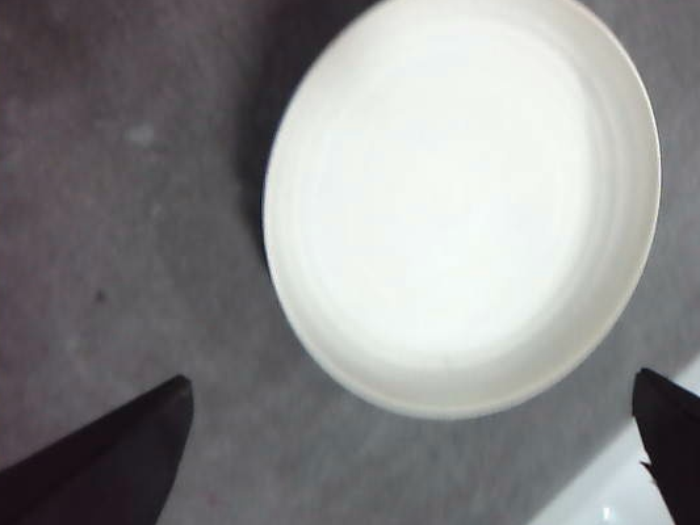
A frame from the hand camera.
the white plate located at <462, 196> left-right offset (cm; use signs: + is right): 2
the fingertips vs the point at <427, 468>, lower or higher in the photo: higher
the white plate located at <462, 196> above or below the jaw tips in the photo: above
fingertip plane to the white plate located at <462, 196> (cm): 18
